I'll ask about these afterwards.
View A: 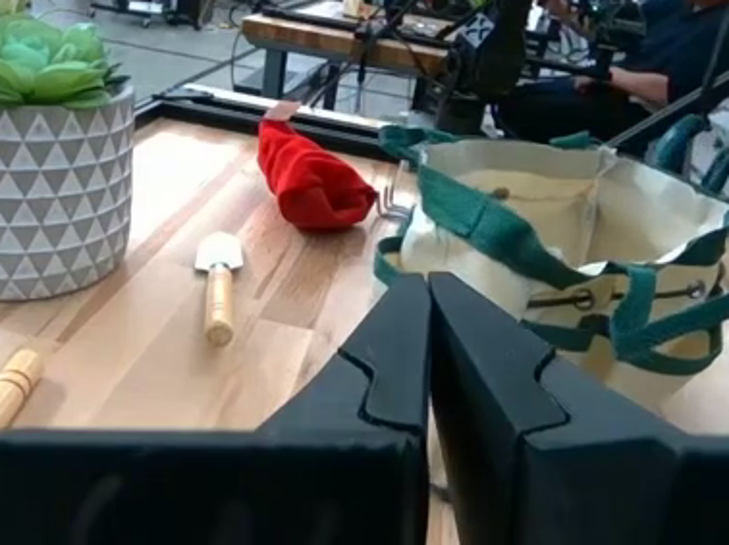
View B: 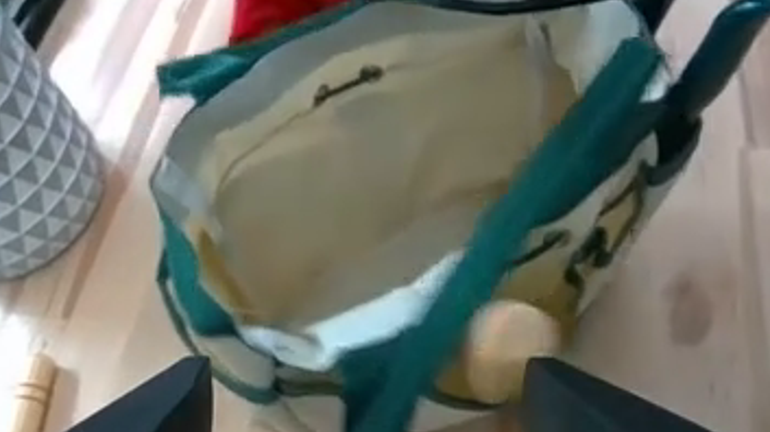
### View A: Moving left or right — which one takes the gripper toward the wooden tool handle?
left

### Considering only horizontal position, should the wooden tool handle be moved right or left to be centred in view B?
left

